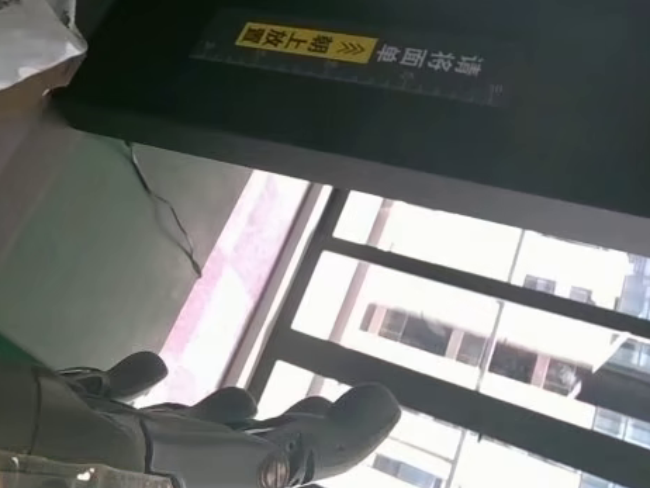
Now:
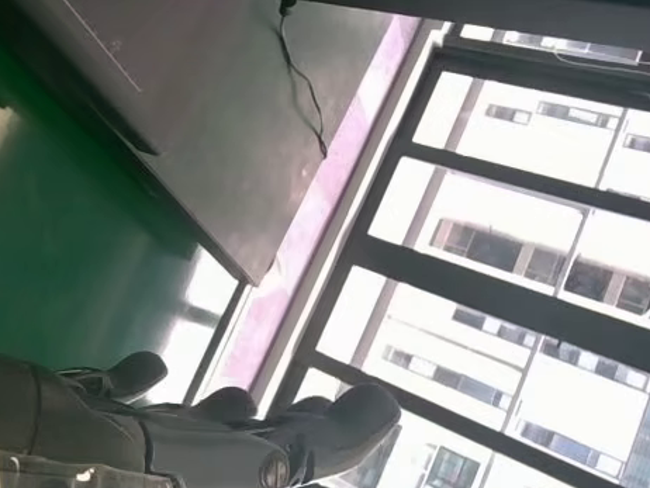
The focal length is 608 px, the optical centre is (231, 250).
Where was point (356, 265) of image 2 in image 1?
[280, 360]
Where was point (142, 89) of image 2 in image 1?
out of view
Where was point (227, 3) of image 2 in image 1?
[46, 140]
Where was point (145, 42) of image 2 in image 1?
out of view
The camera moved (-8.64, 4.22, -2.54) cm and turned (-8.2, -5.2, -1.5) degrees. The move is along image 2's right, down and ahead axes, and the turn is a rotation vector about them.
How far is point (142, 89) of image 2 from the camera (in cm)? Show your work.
Match in image 1: out of view, so can't triangulate
Depth by eye ≈ 40.3 cm
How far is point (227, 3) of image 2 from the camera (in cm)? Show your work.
Match in image 1: (46, 140)
Lens distortion: small
With the camera's turn undone = (46, 140) rotated by (8.2, 5.2, 1.5) degrees = (103, 47)
Parallax in x = 103 − 227 = -124 px
Pixels from centre = 103 − 231 = -128 px
Depth = (focal length × move right − pixels from centre × move ahead) ÷ parallax = (608 × (-8.64) − (-128) × (-2.54)) ÷ (-124) = (-5253.12 − 325.12) ÷ (-124) = -5578.24 ÷ (-124) = 45.0 cm
